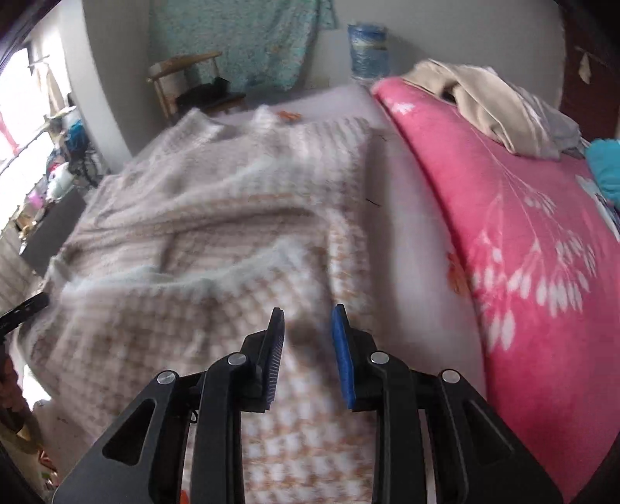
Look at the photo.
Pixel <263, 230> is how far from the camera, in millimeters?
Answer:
192
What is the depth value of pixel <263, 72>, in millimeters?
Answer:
1300
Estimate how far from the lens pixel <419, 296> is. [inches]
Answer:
6
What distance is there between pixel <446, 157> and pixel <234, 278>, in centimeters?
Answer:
26
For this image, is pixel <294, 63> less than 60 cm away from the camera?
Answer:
No.
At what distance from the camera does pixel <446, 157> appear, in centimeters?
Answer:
23
